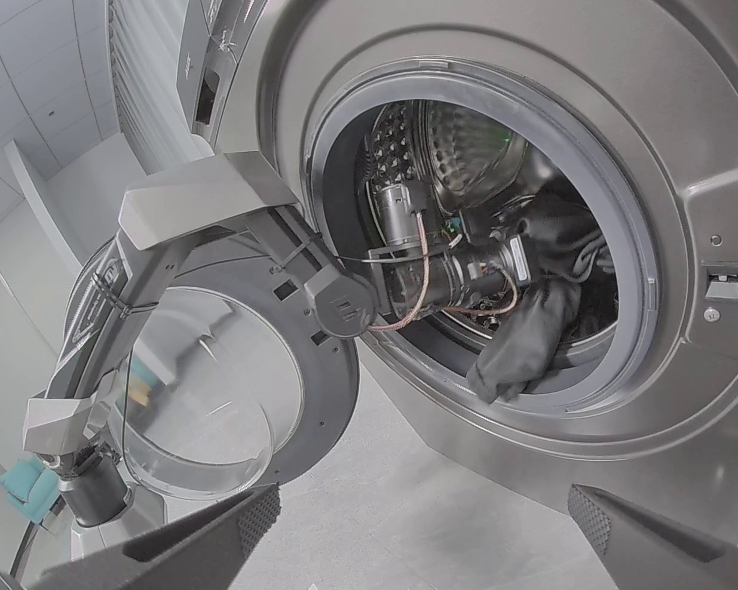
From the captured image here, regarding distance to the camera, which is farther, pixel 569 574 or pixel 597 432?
pixel 569 574

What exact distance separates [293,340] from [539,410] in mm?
305

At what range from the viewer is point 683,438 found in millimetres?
137

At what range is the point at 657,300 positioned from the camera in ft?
0.391

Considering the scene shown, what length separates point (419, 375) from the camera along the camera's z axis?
418mm

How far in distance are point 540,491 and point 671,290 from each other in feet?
1.354

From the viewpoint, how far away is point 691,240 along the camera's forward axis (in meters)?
0.095

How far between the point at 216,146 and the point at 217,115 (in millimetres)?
71

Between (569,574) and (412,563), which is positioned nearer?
(569,574)

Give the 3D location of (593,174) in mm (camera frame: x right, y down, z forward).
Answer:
(99, -58, 115)

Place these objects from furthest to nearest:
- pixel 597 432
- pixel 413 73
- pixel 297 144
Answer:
pixel 297 144 → pixel 597 432 → pixel 413 73

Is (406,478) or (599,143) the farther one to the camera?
(406,478)

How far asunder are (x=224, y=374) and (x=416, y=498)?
0.464 meters

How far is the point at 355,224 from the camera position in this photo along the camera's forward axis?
36.4 centimetres

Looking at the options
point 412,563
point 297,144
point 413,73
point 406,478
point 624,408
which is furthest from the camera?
point 406,478

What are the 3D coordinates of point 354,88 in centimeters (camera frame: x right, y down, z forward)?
(-1.3, -13.5, 18.6)

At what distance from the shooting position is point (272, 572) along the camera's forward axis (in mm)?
565

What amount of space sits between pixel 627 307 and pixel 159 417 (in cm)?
55.8

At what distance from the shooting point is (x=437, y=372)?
368mm

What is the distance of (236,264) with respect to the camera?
365mm

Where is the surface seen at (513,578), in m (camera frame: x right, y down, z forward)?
(0.213, 0.442, 0.329)

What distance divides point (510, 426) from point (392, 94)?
1.128ft

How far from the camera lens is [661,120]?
8.2 cm
